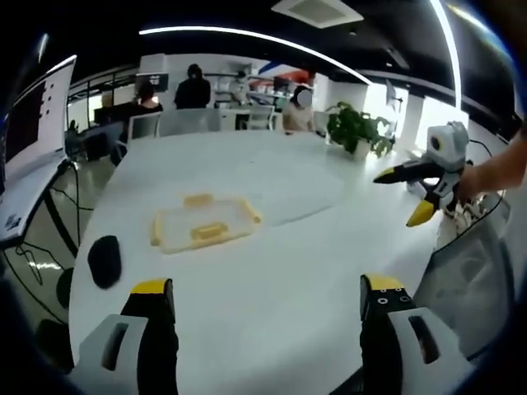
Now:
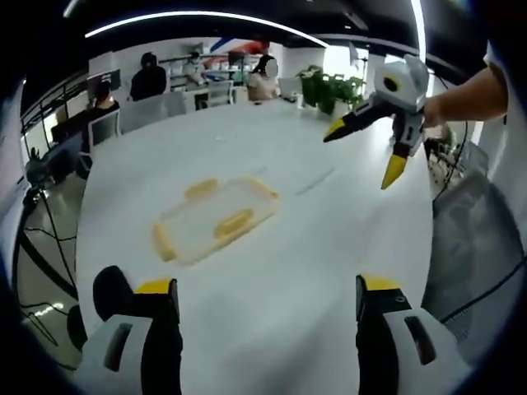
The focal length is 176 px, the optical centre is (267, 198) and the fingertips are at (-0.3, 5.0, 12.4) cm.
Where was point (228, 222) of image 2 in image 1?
[203, 229]
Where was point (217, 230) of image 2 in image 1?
[193, 232]
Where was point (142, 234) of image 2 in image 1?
[143, 222]
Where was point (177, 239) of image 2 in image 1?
[165, 233]
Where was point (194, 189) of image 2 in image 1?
[192, 199]
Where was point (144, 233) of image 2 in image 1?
[146, 222]
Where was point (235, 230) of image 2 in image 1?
[210, 238]
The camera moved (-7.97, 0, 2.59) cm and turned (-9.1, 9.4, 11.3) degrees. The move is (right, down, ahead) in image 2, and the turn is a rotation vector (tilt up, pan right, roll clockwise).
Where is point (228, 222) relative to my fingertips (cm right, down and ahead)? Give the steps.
Same point in image 1: (203, 229)
Lens distortion: small
Corrected for the turn = (203, 229) rotated by (9.1, -9.4, -11.3) degrees = (175, 218)
Disparity in x = 175 - 228 = -53 px
Pixels from centre = 175 - 267 = -92 px
Depth = (focal length × move right - pixels from centre × move ahead) / disparity = (176 × (-7.97) - (-92) × 2.59) / (-53) = (-1402.72 - (-238.28)) / (-53) = -1164.44 / (-53) = 22.0 cm
Right of the camera ≈ -5.0 cm
Down from the camera ≈ 3.1 cm
Offset = (right, down, depth) - fingertips = (-5.0, 3.1, 22.0) - (-0.3, 5.0, 12.4) = (-4.7, -1.9, 9.6) cm
Is that point where the fingertips would close? no
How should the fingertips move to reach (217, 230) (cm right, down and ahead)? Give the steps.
Same point in image 1: (193, 232)
Lens distortion: too large to triangulate
Depth by eye ≈ 20.3 cm
Right of the camera ≈ -6.0 cm
Down from the camera ≈ 3.8 cm
Offset = (right, down, depth) - fingertips = (-6.0, 3.8, 20.3) - (-0.3, 5.0, 12.4) = (-5.7, -1.2, 7.9) cm
Is that point where the fingertips would close? no
